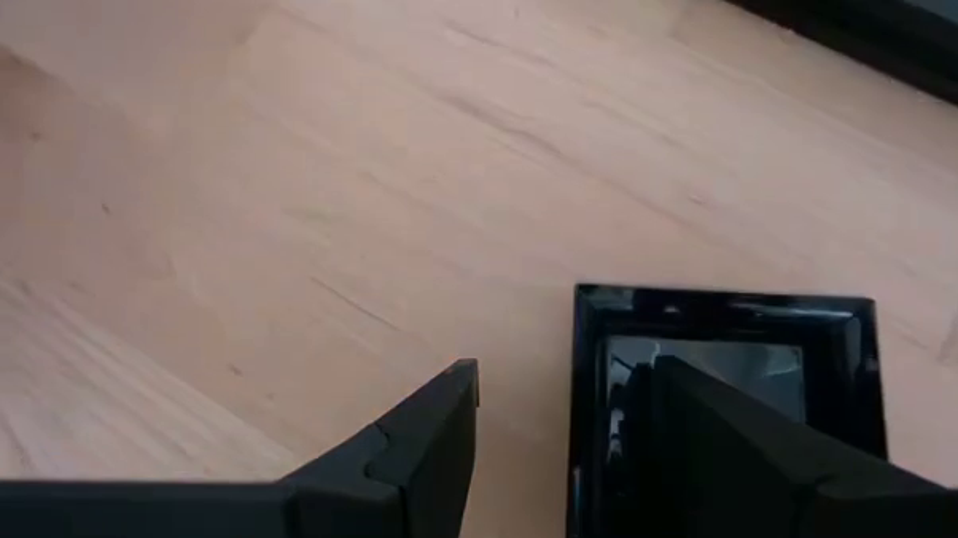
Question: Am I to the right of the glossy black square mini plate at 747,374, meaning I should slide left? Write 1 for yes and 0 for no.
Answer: 0

